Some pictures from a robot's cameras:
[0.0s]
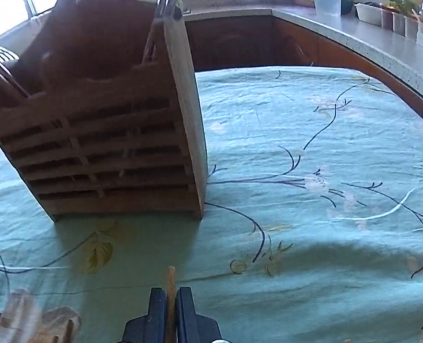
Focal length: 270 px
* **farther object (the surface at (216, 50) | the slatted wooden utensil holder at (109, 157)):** the surface at (216, 50)
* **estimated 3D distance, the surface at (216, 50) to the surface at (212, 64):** 0.066 metres
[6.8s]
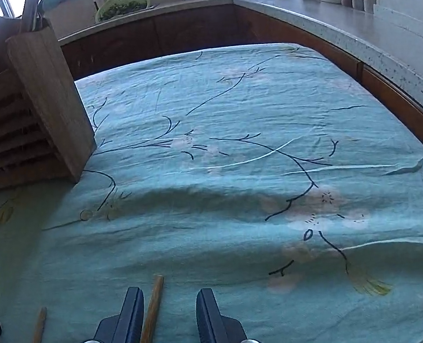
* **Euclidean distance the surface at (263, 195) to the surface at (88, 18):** 1.922 metres
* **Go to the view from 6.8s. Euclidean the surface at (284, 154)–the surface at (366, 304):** 0.116 metres
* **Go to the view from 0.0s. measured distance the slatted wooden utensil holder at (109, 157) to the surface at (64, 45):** 0.090 metres
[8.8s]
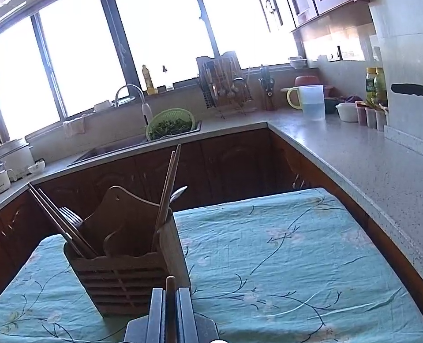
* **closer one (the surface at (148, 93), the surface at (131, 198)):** the surface at (131, 198)
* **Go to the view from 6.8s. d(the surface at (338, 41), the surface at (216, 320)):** 0.392 metres
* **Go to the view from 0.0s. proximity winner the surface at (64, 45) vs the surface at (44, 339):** the surface at (44, 339)
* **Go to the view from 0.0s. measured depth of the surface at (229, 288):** 0.140 metres
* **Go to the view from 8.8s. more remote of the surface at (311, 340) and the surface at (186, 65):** the surface at (186, 65)
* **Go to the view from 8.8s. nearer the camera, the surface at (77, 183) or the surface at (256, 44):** the surface at (77, 183)
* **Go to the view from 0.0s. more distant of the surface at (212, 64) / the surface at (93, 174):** the surface at (212, 64)
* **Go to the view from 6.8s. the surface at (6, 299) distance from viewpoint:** 0.120 metres
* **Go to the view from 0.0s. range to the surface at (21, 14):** 1.464 metres
